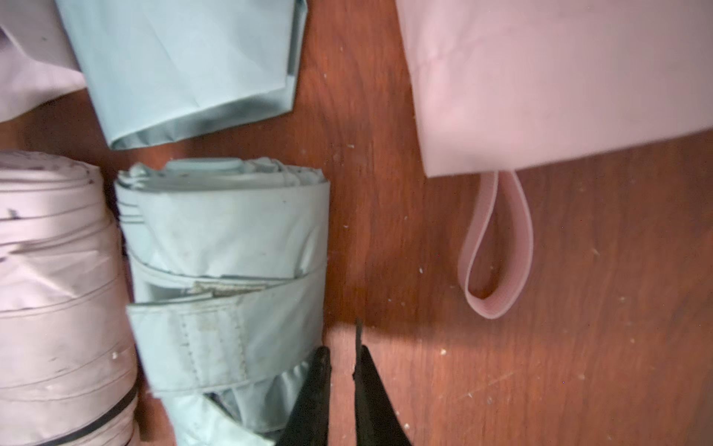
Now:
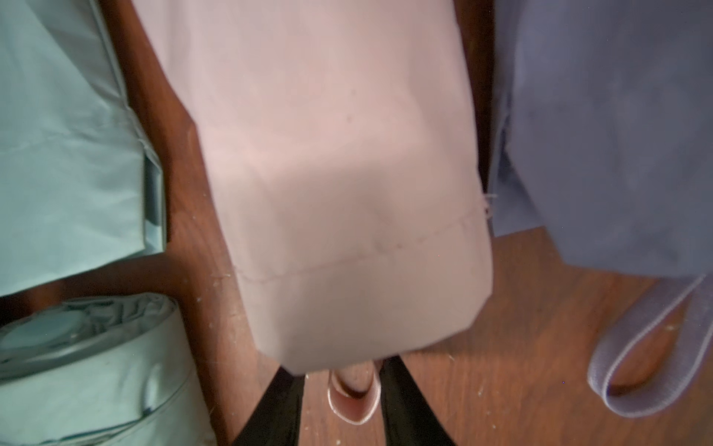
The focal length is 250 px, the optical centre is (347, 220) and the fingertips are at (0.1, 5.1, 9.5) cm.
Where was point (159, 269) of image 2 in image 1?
[280, 135]
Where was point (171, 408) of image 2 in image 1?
[315, 281]
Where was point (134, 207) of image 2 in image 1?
[284, 38]
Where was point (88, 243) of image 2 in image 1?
[236, 71]
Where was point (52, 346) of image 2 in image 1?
[226, 173]
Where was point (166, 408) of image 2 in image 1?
[312, 278]
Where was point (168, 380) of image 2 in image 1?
[319, 249]
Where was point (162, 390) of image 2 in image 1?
[314, 257]
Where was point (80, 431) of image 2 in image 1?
[239, 273]
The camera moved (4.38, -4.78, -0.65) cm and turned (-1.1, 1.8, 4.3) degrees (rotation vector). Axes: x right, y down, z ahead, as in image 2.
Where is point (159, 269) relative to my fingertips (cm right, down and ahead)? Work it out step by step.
Match in image 1: (280, 135)
Lens distortion: small
Without the rotation = (280, 135) rotated by (1.1, -1.8, -4.3) degrees = (265, 134)
Parallax in y = 134 - 269 = -135 px
Pixels from centre = 134 - 220 = -86 px
Depth = (focal length * move down - pixels from centre * move ahead) / parallax = (250 * (-4.78) - (-86) * (-0.65)) / (-135) = (-1195 - 55.9) / (-135) = -1250.9 / (-135) = 9.3 cm
Right of the camera = (x - centre x) * depth / focal length = (159 - 347) * 9.3 / 250 = -7.0 cm
Down from the camera = (y - centre y) * depth / focal length = (269 - 220) * 9.3 / 250 = 1.8 cm
Offset = (right, down, depth) - fingertips = (-7.0, 1.8, 9.3) - (0.1, 5.1, 9.5) = (-7.1, -3.3, -0.2) cm
Between the fingers? no
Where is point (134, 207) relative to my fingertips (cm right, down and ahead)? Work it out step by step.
Match in image 1: (284, 38)
Lens distortion: small
Without the rotation = (284, 38) rotated by (1.1, -1.8, -4.3) degrees = (261, 34)
Parallax in y = 34 - 207 = -173 px
Pixels from centre = 34 - 220 = -186 px
Depth = (focal length * move down - pixels from centre * move ahead) / parallax = (250 * (-4.78) - (-186) * (-0.65)) / (-173) = (-1195 - 120.9) / (-173) = -1315.9 / (-173) = 7.6 cm
Right of the camera = (x - centre x) * depth / focal length = (134 - 347) * 7.6 / 250 = -6.5 cm
Down from the camera = (y - centre y) * depth / focal length = (207 - 220) * 7.6 / 250 = -0.4 cm
Offset = (right, down, depth) - fingertips = (-6.5, -0.4, 7.6) - (0.1, 5.1, 9.5) = (-6.6, -5.5, -1.9) cm
Between the fingers? no
